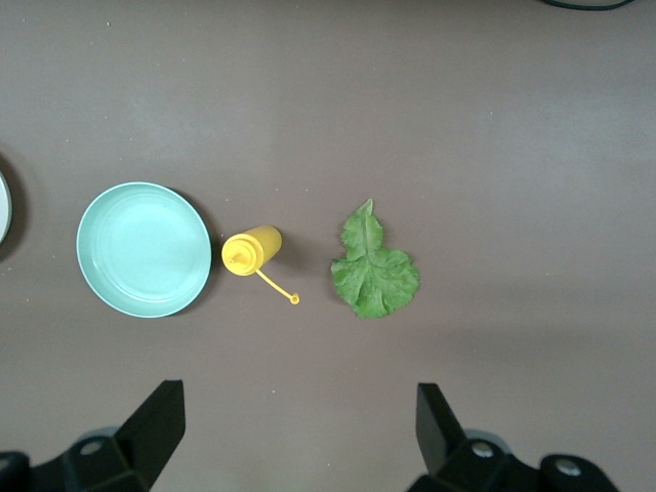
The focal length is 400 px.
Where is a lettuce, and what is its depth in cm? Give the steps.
Pixel: (373, 270)
Edge pixels: (343, 228), (395, 310)
Size in pixels = √((395 − 343)² + (310 − 228)²) = 97 px
Actual size ≈ 14.3 cm
Distance from the camera = focal length × actual size ÷ size in pixels = 400 × 14.3 ÷ 97 = 59.0 cm
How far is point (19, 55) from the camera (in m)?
0.559
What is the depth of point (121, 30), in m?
0.548
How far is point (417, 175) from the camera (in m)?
0.562
